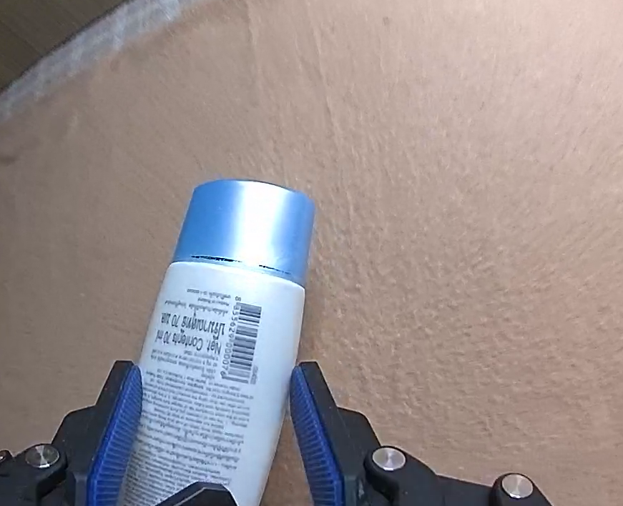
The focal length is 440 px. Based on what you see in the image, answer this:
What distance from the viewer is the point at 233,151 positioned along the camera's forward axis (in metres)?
0.20

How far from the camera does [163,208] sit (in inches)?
8.13

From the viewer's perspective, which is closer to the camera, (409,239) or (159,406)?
(159,406)

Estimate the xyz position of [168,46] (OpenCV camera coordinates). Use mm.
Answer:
(-82, -127, 238)

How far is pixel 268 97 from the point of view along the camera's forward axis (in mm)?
200

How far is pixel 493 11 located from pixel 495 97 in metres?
0.05

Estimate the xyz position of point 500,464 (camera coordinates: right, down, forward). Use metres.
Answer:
(0.068, 0.070, 0.129)

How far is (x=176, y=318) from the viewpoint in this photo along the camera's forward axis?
0.11 meters

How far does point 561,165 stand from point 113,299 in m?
0.21

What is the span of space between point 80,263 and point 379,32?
197 millimetres

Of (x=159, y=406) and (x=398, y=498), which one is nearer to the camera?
(x=398, y=498)

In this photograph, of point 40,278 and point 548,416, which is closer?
point 548,416

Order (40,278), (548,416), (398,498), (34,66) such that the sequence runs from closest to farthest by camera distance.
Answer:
(398,498) → (548,416) → (40,278) → (34,66)

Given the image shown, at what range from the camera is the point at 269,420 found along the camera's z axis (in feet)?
0.34

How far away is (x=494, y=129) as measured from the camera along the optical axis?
15.7 centimetres

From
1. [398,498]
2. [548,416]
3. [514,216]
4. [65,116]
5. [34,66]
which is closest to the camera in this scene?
[398,498]

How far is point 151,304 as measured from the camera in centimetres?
19.6

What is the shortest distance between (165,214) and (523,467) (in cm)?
18.8

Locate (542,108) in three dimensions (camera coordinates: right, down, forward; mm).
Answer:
(94, -55, 152)

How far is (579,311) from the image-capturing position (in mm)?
132

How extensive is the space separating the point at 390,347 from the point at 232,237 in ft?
0.24

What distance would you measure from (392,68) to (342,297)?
0.10 meters

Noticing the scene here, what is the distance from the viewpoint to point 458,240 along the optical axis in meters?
0.15
